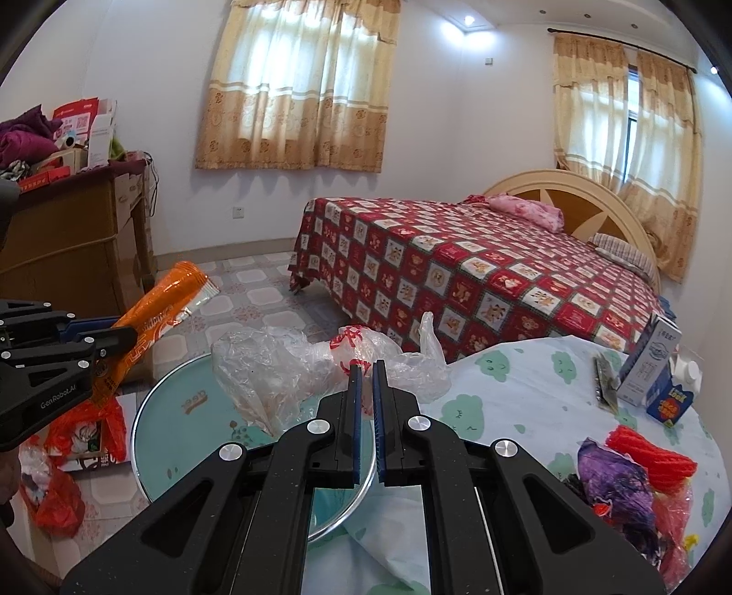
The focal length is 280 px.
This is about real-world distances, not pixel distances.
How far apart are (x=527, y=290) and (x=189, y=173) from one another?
6.569ft

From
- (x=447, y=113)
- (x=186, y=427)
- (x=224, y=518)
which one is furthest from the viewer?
(x=447, y=113)

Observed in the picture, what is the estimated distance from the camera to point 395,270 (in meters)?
0.920

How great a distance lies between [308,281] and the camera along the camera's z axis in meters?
1.583

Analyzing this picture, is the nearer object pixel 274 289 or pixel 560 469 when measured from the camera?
pixel 560 469

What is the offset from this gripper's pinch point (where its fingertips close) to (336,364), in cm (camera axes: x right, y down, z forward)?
(-1.4, -0.6, 0.2)

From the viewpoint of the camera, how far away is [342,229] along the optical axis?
1.137 meters

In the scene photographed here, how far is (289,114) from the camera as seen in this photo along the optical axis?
1.662 m

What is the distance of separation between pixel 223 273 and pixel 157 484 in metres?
1.816

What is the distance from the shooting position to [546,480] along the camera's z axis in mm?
46

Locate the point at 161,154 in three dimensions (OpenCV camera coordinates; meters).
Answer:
(-1.320, -0.964, 1.323)

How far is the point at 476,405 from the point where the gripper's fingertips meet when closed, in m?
0.170

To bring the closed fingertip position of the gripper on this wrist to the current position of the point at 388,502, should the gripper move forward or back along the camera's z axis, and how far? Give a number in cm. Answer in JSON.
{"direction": "forward", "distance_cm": 3.5}

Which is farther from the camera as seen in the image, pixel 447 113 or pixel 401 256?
pixel 447 113

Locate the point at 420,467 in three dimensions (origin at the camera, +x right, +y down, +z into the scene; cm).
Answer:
(1.5, 4.3, 6.2)

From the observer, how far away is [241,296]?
1539 mm

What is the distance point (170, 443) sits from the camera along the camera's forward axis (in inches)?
8.49

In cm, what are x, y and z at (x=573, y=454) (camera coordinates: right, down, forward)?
(21.1, 15.3, 19.1)

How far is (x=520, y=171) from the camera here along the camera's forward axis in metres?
2.185

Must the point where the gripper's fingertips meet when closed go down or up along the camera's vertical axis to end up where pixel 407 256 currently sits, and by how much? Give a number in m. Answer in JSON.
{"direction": "up", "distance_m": 0.172}

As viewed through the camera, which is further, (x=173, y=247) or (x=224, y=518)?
(x=173, y=247)

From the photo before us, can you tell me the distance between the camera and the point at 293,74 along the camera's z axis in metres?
1.498

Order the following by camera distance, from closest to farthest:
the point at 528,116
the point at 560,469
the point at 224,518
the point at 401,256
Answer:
the point at 224,518 → the point at 560,469 → the point at 401,256 → the point at 528,116

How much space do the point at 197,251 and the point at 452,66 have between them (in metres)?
3.127

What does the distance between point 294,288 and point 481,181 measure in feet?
7.228

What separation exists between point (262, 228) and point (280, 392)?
85.27 inches

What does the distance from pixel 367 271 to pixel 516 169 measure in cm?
219.4
